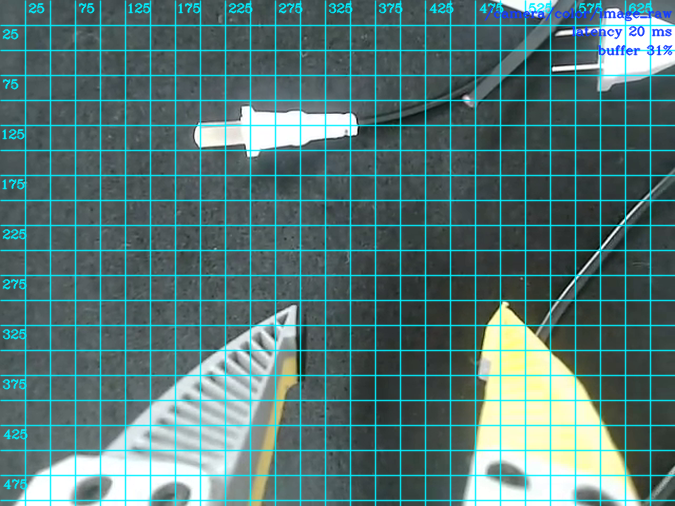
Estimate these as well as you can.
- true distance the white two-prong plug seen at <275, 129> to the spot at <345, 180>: 1.2 inches.
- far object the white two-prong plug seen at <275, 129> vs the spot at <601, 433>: The white two-prong plug seen at <275, 129>.
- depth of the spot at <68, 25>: 7.1 inches.
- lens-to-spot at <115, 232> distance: 6.7 inches.
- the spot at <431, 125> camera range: 6.6 inches.
